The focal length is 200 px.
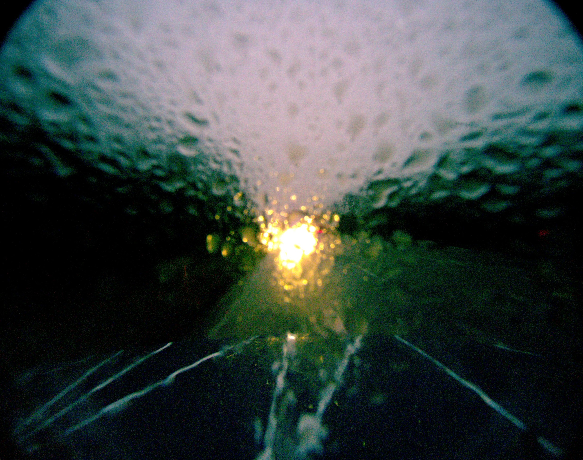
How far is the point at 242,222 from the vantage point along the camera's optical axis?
3161 centimetres

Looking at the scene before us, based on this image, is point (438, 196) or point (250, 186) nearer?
point (438, 196)

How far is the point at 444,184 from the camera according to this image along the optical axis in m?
28.6

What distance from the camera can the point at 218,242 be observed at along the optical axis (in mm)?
18211

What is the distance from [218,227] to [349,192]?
65897 mm

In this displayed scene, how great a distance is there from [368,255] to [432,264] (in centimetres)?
346

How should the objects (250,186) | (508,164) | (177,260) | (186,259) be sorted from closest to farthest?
(177,260), (186,259), (508,164), (250,186)

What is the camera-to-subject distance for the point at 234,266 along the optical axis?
9.20m

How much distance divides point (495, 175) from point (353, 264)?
24.2 meters

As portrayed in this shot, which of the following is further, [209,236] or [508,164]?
[508,164]

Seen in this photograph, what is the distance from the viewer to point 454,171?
28.6 m

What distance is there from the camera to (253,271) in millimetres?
8461

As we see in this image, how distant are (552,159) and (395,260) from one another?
77.6 ft

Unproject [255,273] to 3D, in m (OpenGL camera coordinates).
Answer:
(-1.45, -1.61, -8.04)

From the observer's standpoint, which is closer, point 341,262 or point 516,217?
point 341,262

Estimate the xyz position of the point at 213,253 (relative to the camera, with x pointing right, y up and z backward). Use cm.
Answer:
(-604, -157, -1557)

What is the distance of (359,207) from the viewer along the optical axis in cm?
7430

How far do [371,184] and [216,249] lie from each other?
57.7m

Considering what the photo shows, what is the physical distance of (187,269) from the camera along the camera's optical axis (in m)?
11.0

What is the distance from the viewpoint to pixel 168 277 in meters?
9.69

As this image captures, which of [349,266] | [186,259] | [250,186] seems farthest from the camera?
[250,186]

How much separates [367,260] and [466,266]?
372 centimetres

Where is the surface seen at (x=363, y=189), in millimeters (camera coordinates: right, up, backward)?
(23557, 14402, -68231)
